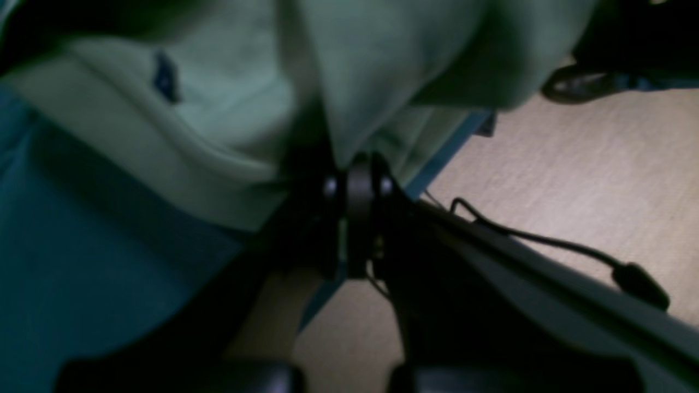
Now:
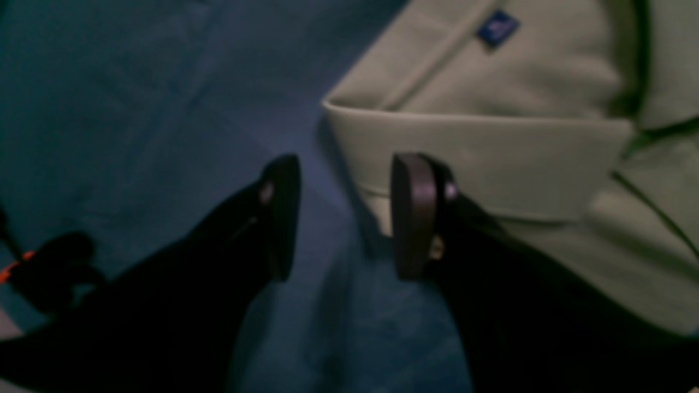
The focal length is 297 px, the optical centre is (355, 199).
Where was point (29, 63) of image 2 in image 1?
out of view
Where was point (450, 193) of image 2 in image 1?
on the gripper
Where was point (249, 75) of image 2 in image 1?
out of view
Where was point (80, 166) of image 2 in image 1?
out of view
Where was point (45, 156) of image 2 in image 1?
out of view
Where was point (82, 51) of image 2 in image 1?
out of view
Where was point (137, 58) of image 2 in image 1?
out of view
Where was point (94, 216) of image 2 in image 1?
out of view
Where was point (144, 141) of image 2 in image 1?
out of view
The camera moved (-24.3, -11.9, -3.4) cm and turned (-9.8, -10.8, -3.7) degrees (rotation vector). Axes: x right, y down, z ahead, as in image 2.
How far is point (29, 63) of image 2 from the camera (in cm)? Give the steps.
Match in image 1: out of view, so can't triangulate
Estimated depth: about 19.2 cm
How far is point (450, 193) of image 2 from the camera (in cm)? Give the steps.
Match in image 1: it moves with the camera, so can't triangulate
Estimated depth: about 8.1 cm
